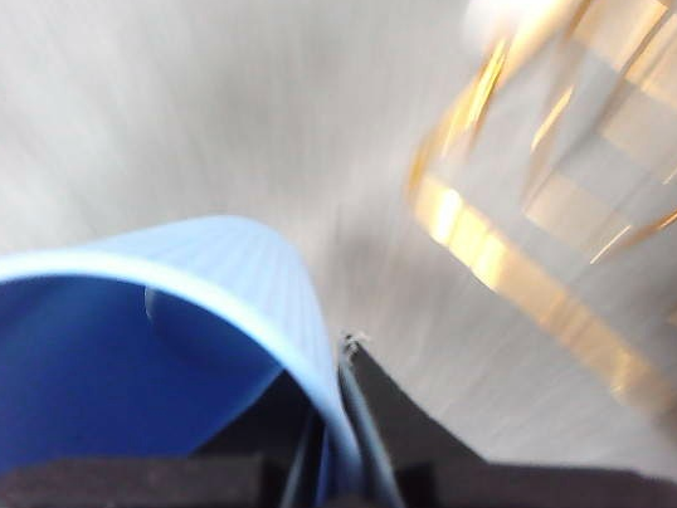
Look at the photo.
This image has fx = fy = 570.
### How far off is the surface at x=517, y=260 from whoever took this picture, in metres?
0.279

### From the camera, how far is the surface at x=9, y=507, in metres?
0.053

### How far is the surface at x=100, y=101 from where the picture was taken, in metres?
0.327

